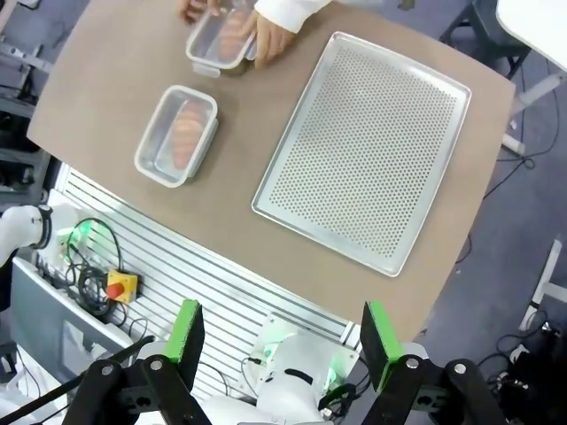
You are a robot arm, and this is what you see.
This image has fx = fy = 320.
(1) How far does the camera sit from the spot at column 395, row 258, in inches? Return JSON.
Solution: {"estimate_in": 22.4}
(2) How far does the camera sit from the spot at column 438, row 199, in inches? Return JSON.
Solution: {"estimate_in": 21.9}
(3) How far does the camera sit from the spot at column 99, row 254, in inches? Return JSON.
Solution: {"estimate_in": 33.4}
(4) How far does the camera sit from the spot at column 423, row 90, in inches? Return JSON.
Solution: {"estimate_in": 21.9}
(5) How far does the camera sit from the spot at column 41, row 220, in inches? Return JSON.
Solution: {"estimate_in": 28.2}
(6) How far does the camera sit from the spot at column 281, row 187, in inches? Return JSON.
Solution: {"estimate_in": 24.0}
